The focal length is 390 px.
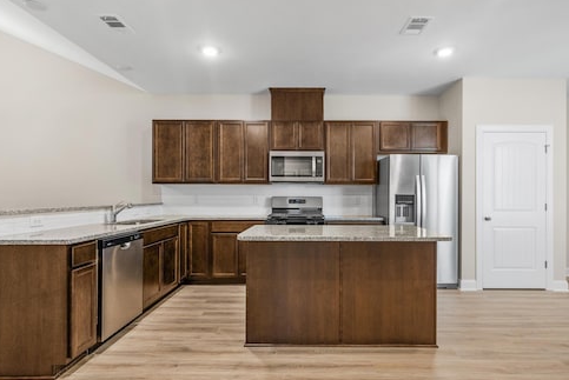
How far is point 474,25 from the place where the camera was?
331 cm

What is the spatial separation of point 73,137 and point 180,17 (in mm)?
3459

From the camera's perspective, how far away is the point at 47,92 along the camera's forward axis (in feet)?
19.4

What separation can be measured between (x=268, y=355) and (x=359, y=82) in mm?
3652

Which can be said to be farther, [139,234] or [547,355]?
[139,234]

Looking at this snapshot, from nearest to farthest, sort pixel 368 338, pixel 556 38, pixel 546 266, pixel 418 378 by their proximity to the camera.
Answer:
pixel 418 378 → pixel 368 338 → pixel 556 38 → pixel 546 266

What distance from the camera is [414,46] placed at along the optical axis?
3.81 metres

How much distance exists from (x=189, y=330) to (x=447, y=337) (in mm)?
2201

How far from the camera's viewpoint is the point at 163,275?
14.1ft

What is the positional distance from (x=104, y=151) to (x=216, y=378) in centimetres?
439

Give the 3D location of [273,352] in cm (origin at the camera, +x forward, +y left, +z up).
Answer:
(285, 7, -122)

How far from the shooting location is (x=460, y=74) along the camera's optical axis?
4656 millimetres

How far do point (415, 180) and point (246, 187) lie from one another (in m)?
2.41

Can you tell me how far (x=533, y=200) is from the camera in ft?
15.5

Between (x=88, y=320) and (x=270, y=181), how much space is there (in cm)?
303

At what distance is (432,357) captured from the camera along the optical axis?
270 cm

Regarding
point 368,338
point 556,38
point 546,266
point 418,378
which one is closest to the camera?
point 418,378

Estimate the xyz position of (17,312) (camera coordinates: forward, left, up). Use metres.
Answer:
(2.51, 1.68, -0.78)

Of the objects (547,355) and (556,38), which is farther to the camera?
(556,38)

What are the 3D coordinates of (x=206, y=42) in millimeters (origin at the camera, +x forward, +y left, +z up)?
(3875, 754, 1441)

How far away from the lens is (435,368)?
2.51m

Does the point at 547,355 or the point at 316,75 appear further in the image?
the point at 316,75

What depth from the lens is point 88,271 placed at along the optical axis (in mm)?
2798
